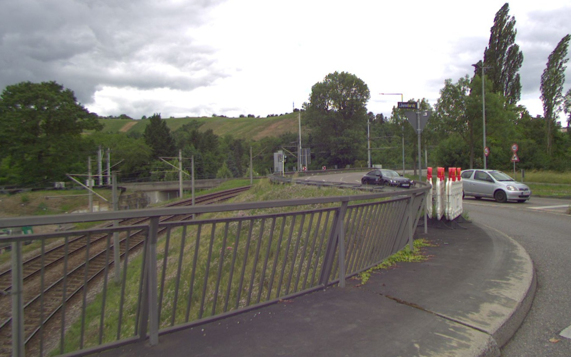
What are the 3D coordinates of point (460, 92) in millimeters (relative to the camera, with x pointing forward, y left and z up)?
(36985, -16448, 7730)

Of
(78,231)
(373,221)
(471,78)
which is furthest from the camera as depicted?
(471,78)

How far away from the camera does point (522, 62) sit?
7026cm

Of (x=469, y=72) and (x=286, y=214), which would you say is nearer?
(x=286, y=214)

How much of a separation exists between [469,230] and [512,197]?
1162 centimetres

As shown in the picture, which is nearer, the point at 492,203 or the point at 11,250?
the point at 492,203

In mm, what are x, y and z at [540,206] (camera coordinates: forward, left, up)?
(14735, -9530, -1025)

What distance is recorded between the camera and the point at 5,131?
70.0 metres

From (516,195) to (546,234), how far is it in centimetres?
1012

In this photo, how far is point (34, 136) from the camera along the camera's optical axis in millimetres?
73652

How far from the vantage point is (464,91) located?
3950 centimetres

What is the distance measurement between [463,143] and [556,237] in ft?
152

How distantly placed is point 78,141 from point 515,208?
8233cm

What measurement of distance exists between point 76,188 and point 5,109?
22914mm

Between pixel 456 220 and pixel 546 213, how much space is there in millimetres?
5923

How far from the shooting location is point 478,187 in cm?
1915

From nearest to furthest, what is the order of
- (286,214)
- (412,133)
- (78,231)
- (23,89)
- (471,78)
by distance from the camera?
1. (286,214)
2. (78,231)
3. (471,78)
4. (412,133)
5. (23,89)

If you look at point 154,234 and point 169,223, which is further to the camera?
point 169,223

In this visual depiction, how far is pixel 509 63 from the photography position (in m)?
72.3

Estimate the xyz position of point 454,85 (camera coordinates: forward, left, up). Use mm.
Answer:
(36682, -15822, 8358)

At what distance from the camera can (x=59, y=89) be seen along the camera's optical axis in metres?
80.3

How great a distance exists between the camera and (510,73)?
70.9 metres

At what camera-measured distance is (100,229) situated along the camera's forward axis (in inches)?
1403
